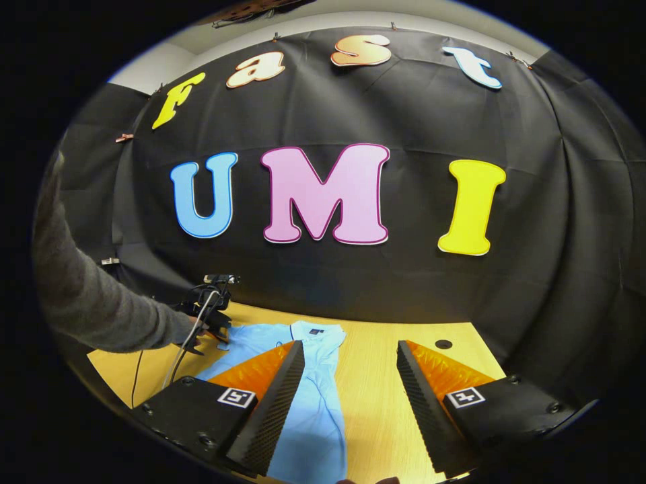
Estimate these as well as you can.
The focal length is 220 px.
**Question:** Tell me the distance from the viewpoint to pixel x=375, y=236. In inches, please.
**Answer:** 22.5

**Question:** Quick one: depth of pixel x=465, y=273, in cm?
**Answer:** 53.5

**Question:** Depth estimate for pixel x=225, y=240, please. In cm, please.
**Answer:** 67.8

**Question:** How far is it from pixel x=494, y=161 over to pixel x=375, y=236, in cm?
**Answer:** 44.1

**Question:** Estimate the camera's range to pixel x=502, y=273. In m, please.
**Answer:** 0.493

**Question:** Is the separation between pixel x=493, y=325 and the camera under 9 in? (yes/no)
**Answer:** no

